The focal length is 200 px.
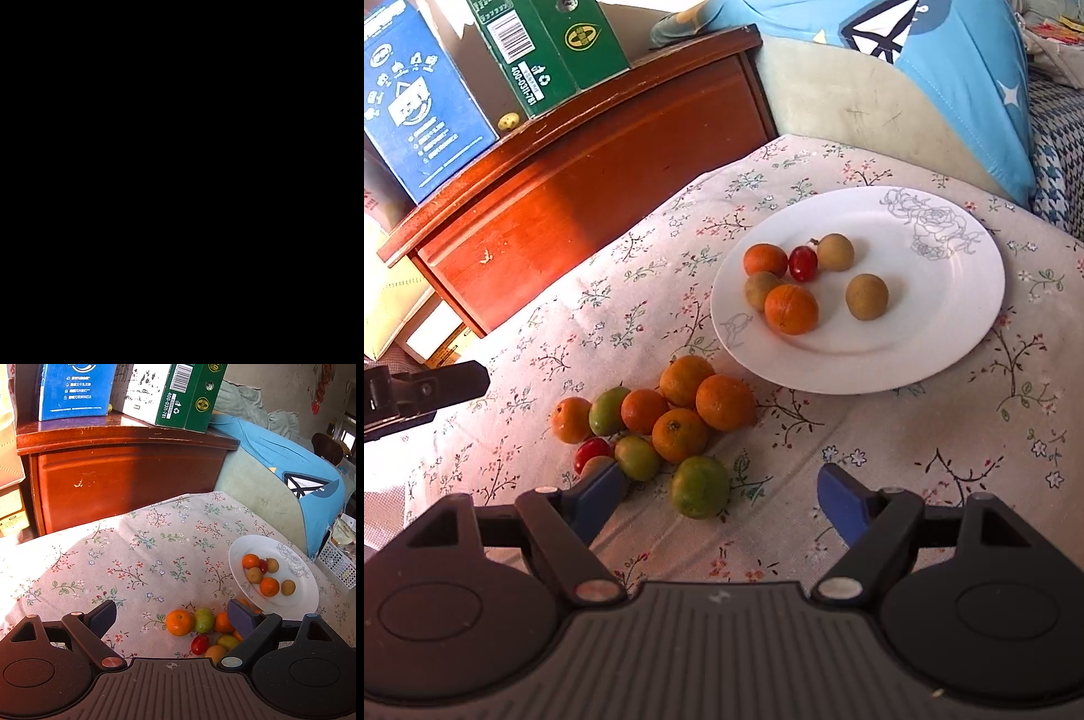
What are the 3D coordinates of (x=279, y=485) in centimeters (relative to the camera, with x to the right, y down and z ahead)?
(24.5, -13.9, 43.6)

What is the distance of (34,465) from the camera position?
0.225 metres

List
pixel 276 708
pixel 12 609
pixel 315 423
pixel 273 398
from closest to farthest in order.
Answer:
1. pixel 276 708
2. pixel 12 609
3. pixel 273 398
4. pixel 315 423

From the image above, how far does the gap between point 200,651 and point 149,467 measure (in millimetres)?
320

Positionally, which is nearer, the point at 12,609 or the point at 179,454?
the point at 12,609

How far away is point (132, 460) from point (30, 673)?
0.345 meters

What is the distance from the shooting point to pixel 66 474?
0.873 ft

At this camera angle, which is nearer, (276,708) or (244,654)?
(276,708)

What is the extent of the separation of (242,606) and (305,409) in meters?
2.087

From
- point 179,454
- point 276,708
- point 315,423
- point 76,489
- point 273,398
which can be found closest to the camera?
point 276,708

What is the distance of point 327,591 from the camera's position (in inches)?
14.03

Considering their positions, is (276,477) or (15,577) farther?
(276,477)

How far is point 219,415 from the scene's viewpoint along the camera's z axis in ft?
1.645

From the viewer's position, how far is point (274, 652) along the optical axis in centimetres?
6.0

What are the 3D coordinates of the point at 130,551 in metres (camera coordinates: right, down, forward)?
(-0.074, 0.014, 0.315)

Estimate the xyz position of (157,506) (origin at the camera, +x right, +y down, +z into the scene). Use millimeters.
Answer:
(-43, -75, 426)

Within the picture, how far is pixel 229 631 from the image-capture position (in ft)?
0.760

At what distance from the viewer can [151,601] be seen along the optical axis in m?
0.257

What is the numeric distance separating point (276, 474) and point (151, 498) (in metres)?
0.298

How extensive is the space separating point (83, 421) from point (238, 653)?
0.345 m

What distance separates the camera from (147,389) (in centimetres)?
29.5

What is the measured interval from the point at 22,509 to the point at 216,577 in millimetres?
430

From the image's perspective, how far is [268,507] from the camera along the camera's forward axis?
18.74 inches
